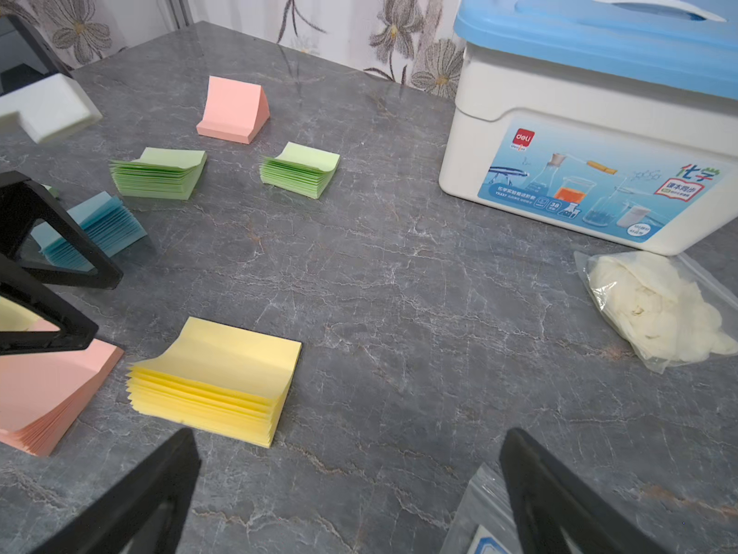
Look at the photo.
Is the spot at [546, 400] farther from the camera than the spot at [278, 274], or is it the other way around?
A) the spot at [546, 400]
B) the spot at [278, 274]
B

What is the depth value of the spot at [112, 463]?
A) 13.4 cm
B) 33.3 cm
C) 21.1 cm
C

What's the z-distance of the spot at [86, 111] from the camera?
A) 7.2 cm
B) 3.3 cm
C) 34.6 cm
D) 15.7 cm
D

